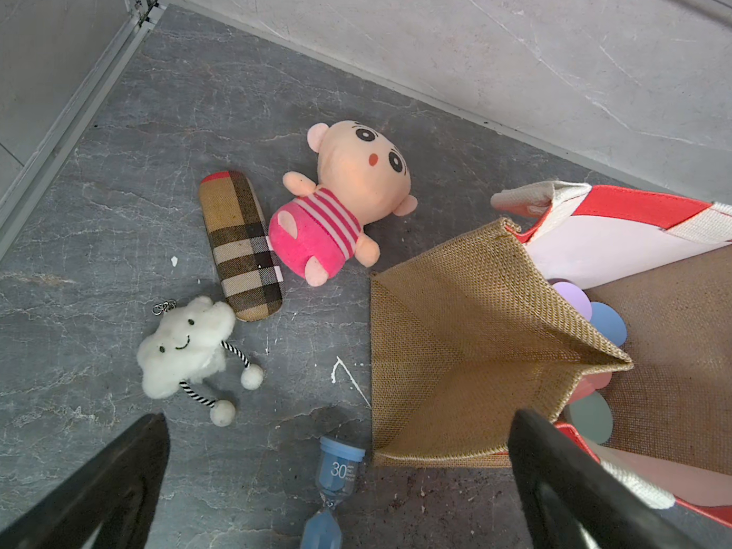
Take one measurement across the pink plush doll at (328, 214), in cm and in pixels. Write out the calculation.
Real size ≈ 17.1 cm
Edges: (289, 269), (385, 137)
Size in pixels = √((385 − 289)² + (269 − 137)²) = 163 px
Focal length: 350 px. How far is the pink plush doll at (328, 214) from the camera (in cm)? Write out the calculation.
Distance from the camera = focal length × real size ÷ size in pixels = 350 × 17.1 ÷ 163 = 36.7 cm
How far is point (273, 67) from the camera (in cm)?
50.9
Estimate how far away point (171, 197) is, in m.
0.41
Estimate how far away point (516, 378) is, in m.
0.23
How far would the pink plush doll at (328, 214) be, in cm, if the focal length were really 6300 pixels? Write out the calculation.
Distance from the camera = focal length × real size ÷ size in pixels = 6300 × 17.1 ÷ 163 = 660.9 cm
